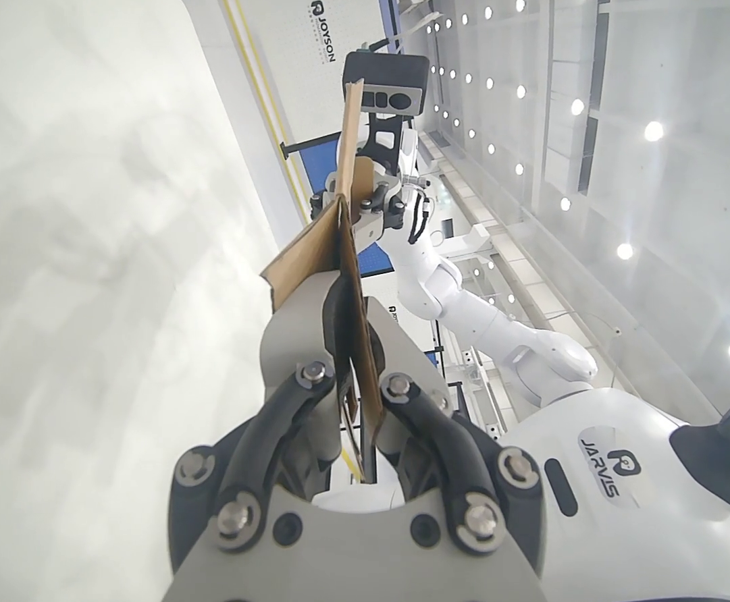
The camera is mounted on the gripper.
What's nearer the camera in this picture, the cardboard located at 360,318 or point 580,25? cardboard located at 360,318
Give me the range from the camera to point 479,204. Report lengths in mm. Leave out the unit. 6501
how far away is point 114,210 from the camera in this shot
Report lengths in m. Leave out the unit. 0.282
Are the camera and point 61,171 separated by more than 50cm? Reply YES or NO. NO.
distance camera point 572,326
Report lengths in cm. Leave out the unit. 491.2
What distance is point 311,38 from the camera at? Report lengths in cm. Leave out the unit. 240.9
